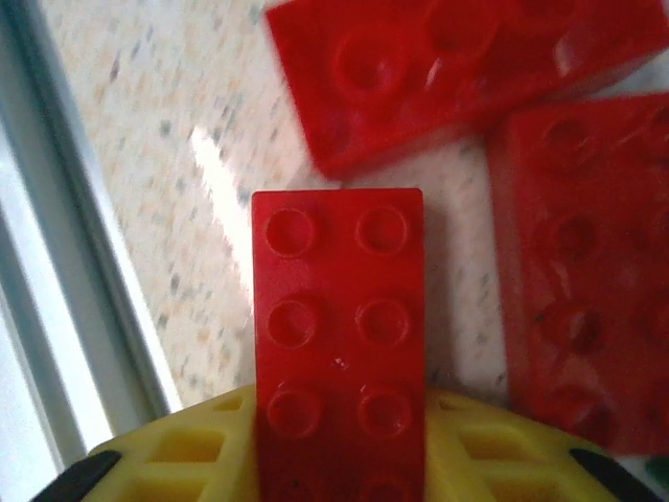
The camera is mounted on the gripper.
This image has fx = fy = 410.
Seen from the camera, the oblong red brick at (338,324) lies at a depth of seven centimetres.
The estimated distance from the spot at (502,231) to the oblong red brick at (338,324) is four centimetres.
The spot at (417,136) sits eight centimetres from the camera.
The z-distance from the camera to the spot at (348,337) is seven centimetres.
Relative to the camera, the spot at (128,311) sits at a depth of eleven centimetres.
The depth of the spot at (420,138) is eight centimetres.
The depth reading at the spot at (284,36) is seven centimetres.
